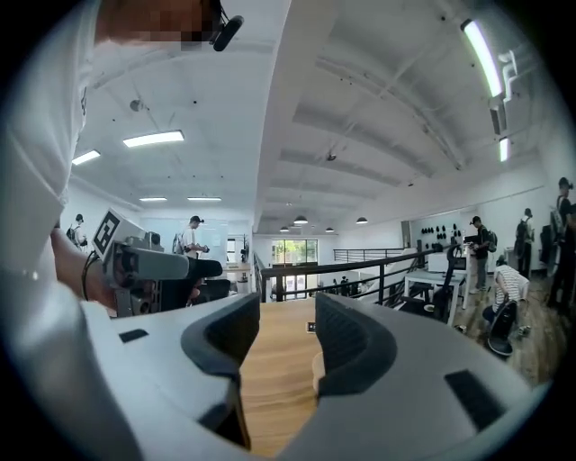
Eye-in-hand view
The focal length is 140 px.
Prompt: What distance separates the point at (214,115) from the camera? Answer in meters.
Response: roughly 2.01 metres

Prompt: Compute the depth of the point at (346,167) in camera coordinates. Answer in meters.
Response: roughly 3.96 metres

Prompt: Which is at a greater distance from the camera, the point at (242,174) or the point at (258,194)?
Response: the point at (242,174)

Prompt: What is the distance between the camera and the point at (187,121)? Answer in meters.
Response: roughly 1.96 metres

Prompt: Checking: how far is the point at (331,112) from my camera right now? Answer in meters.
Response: roughly 2.03 metres

